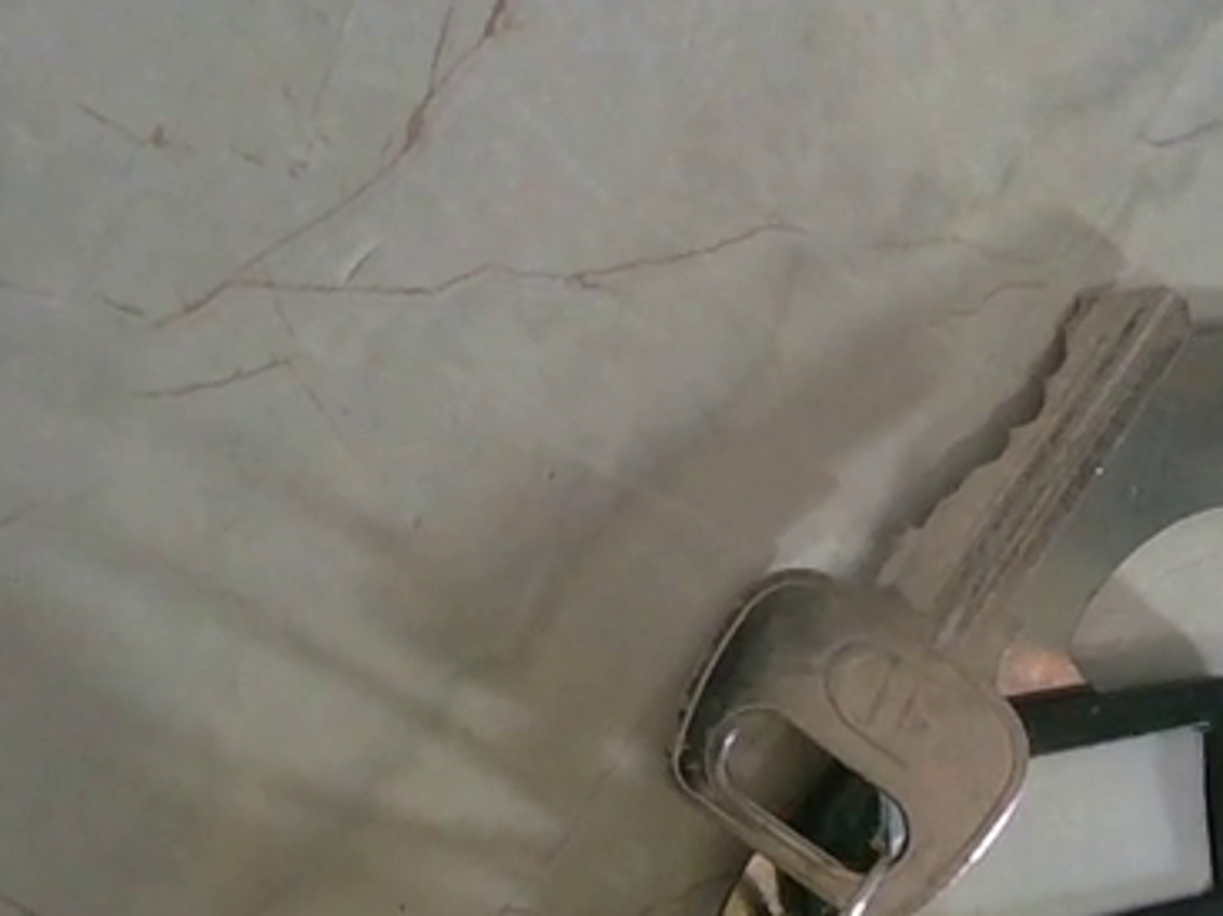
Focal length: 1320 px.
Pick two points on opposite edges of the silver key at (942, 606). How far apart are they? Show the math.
Physical size ≈ 5.3 cm
Endpoints: (774, 860), (1152, 293)
Size in the image = √((1152 - 774)² + (860 - 293)²) = 681 px
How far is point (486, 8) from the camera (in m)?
0.08
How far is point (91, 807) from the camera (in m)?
0.08
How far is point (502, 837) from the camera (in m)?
0.09
